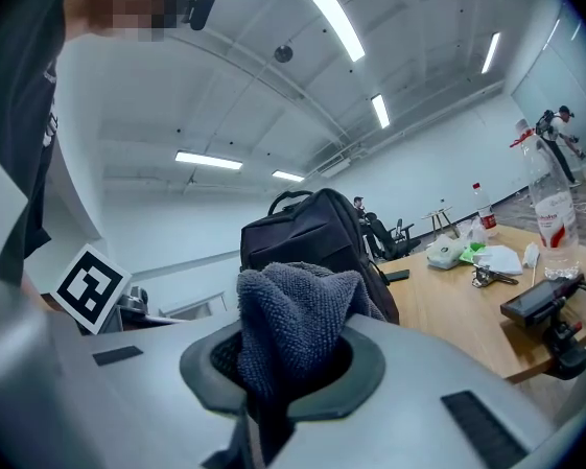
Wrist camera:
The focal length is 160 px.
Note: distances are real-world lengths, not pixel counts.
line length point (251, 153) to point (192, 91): 187.8 centimeters.
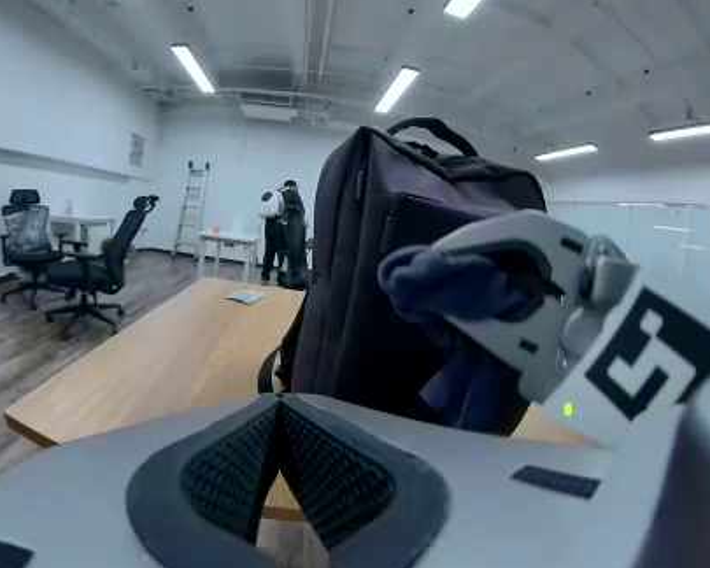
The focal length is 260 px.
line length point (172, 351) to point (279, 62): 443.0 centimeters.
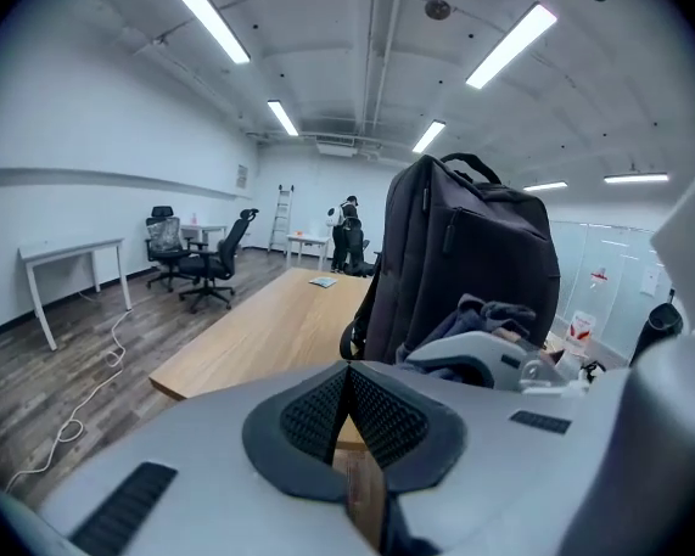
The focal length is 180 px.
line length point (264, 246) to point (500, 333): 531.0 centimeters.
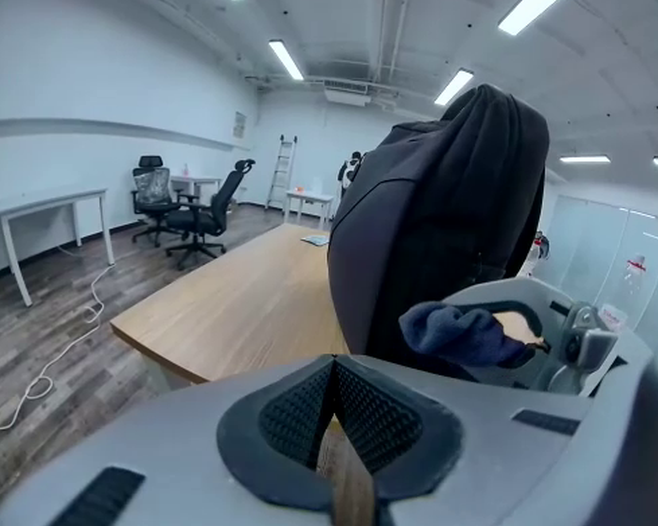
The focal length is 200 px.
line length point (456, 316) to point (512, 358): 6.2 centimeters.
